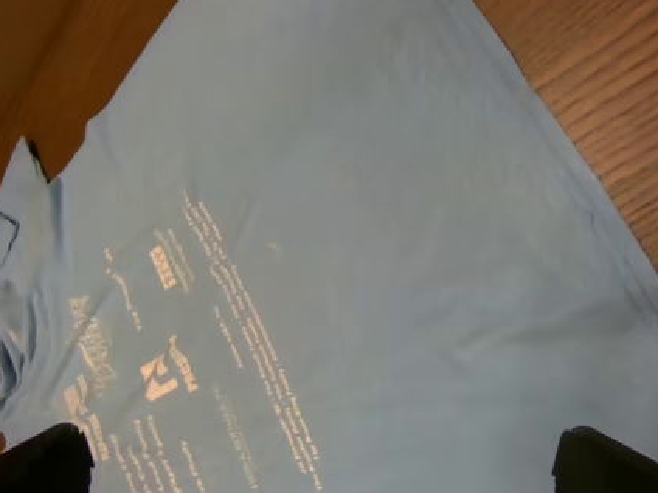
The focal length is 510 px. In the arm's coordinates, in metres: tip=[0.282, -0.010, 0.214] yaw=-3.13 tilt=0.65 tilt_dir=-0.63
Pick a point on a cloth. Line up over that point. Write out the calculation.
Cloth: at (320, 290)
Going straight down, the gripper lands at: (528, 312)
Gap right in the image ≈ -0.142 m
Gap up in the image ≈ 0.004 m
Image right, in the arm's axes = (cos(yaw), sin(yaw)) = (cos(-3.13), sin(-3.13)) = (-1.000, -0.012)
Image up, in the arm's axes = (-sin(yaw), cos(yaw)) = (0.012, -1.000)
Move = gap right × image right + gap up × image up = -0.142 × (-1.000, -0.012) + 0.004 × (0.012, -1.000) = (0.142, -0.002) m
New position = tip + move = (0.282, -0.010) + (0.142, -0.002) = (0.424, -0.012) m
Length of the move = √(0.142² + (-0.002)²) = 0.142 m
Lined up already (within 0.02 m)? 0.142 ≥ 0.02, so no
